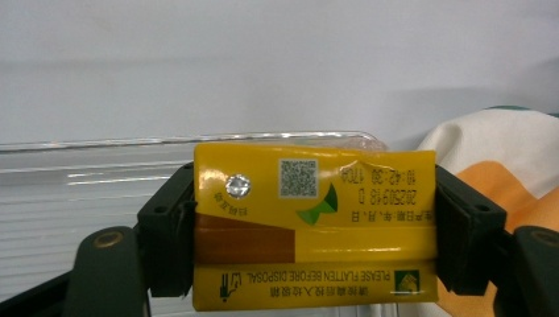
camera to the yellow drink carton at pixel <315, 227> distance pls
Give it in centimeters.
approximately 7.3 centimeters
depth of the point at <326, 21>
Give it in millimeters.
approximately 193 millimeters
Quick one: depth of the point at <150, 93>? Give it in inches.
approximately 6.9 inches
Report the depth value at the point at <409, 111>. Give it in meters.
approximately 0.197 meters
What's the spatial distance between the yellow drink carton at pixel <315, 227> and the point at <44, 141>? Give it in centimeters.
approximately 17.7 centimeters
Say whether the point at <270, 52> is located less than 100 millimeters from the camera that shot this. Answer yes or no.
no
